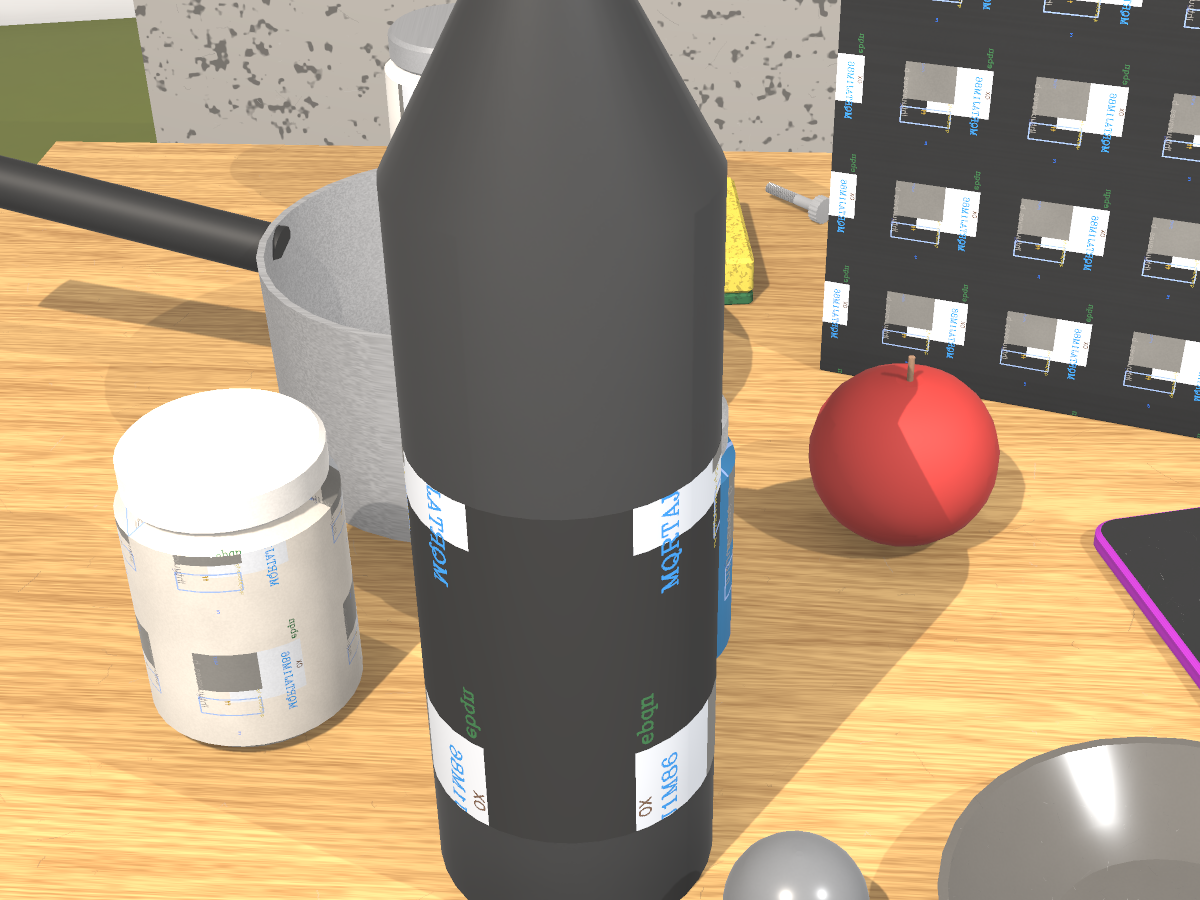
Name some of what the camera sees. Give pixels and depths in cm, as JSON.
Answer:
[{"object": "bolt", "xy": [812, 206], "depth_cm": 92.7}]

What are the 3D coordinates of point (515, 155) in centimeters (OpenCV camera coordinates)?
(-1.9, -6.7, 40.0)

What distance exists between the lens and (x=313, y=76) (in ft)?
4.02

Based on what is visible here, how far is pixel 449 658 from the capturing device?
487 millimetres

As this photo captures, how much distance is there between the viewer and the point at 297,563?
56.3cm

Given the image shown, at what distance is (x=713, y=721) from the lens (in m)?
0.53

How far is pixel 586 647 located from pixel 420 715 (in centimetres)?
16.3

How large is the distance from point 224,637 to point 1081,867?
281mm

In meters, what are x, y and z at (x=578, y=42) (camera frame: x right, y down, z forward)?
(-0.005, -0.093, 0.398)

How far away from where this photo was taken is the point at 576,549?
1.472 ft

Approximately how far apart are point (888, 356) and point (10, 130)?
7.518 ft

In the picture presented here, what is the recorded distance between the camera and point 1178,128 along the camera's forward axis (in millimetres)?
685

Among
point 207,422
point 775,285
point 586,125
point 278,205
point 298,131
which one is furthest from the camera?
point 298,131

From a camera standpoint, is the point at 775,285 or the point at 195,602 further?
the point at 775,285

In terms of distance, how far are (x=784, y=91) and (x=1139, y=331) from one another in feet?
1.70

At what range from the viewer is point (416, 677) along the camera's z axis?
2.067 feet

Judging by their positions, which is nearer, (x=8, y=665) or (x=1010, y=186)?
(x=8, y=665)

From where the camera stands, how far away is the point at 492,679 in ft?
1.57
